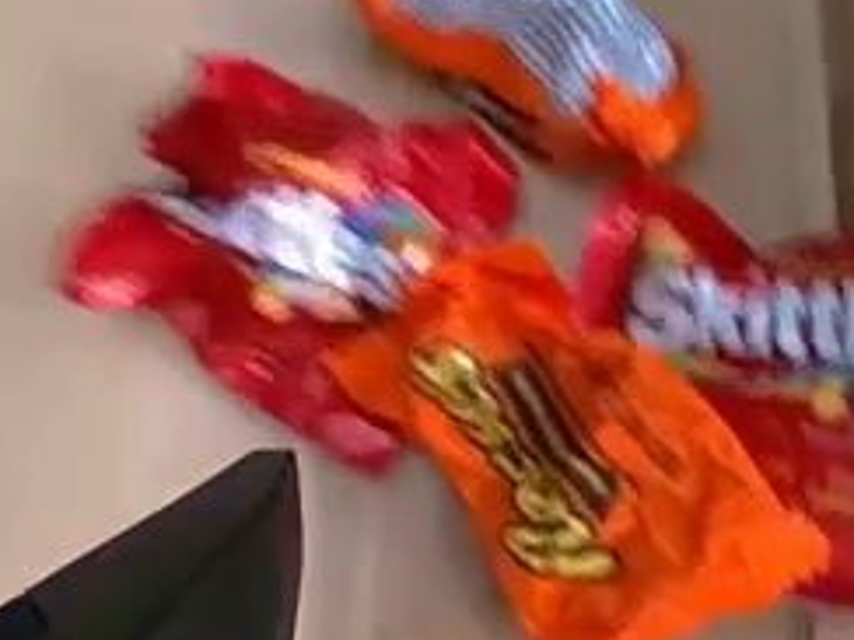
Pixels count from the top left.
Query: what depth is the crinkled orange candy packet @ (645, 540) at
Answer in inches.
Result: Somewhere near 7.0 inches.
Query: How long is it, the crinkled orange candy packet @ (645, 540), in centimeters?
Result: Around 7.3 centimeters, longest side.
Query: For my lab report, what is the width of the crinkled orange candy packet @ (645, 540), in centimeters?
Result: It measures about 4.3 centimeters.
